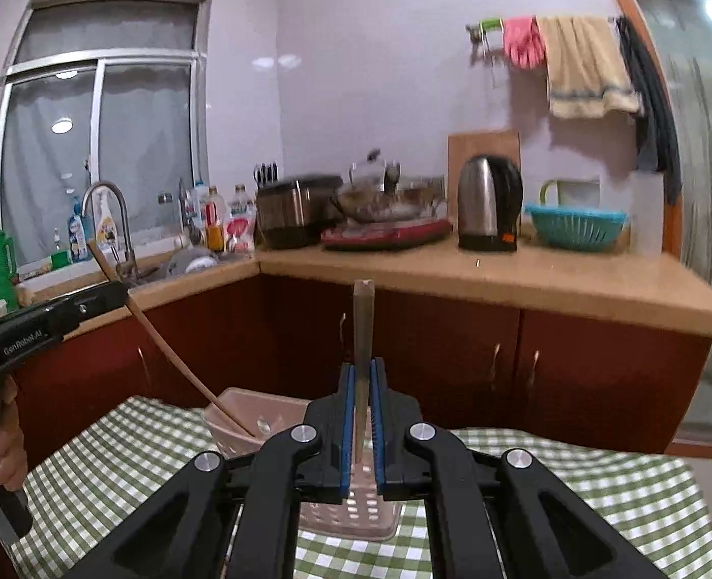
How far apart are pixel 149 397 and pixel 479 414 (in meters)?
0.792

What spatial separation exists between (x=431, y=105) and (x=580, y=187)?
2.104ft

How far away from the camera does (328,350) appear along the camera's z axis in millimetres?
806

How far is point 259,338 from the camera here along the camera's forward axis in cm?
92.5

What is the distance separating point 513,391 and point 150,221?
1557mm

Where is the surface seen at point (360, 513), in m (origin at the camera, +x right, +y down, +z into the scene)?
(0.003, 0.210, 0.238)

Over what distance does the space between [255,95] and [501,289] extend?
5.171 ft

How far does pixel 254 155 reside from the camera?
144.1 cm

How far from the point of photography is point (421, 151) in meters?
1.072

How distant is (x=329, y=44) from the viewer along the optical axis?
116.3 centimetres

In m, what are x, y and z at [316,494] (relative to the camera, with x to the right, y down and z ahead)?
(-0.010, 0.049, 0.063)

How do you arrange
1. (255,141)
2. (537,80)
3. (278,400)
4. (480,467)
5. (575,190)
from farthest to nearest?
(255,141) → (537,80) → (575,190) → (278,400) → (480,467)

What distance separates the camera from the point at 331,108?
1.273m

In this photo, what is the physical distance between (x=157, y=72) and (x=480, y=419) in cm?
199.4

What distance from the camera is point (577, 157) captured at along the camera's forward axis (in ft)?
2.362

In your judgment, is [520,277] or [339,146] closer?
[520,277]

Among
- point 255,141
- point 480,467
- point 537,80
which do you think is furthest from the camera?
point 255,141

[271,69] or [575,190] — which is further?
[271,69]

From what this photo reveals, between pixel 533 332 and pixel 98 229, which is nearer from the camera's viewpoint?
pixel 533 332

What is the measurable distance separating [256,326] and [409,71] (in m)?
1.089

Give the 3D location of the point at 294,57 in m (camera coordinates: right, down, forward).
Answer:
(-0.340, -1.256, 1.324)

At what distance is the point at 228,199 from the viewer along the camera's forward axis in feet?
3.899

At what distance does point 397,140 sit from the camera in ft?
3.678
